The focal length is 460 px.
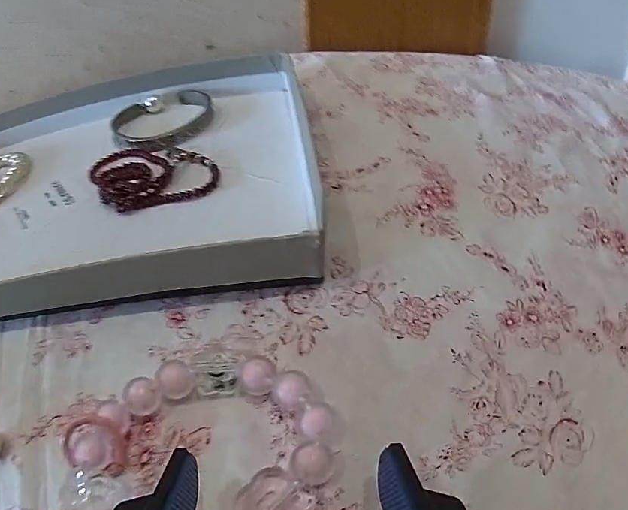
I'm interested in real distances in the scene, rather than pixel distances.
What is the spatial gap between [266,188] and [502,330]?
129mm

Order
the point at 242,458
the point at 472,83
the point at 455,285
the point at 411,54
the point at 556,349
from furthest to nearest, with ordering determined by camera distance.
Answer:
the point at 411,54, the point at 472,83, the point at 455,285, the point at 556,349, the point at 242,458

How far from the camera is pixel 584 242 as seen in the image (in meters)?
0.204

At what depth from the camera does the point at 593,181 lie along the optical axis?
0.794 feet

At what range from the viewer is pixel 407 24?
0.365 metres

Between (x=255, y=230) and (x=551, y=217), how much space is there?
0.148 m

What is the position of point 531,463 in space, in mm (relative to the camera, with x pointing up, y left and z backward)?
(-65, -73, -129)

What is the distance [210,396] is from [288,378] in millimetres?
28

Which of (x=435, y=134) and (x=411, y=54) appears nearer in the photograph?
(x=435, y=134)

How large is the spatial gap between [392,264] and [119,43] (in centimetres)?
32.5

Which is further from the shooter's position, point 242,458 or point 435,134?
point 435,134

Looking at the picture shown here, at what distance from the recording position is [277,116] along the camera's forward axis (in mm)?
280

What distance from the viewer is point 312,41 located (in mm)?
372

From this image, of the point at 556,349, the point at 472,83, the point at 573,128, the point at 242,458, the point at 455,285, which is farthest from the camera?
the point at 472,83

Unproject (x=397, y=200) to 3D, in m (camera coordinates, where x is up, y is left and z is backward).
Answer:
(0.027, -0.040, -0.221)

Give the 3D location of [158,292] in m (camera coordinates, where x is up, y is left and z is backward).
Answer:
(-0.014, 0.061, -0.174)

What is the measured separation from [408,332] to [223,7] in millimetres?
324

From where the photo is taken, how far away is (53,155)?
0.273m

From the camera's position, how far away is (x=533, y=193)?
0.753 feet

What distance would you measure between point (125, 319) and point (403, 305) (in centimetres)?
11.0

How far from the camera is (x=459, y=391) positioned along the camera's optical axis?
0.488 feet

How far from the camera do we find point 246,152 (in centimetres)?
25.3

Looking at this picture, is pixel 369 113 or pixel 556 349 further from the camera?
pixel 369 113
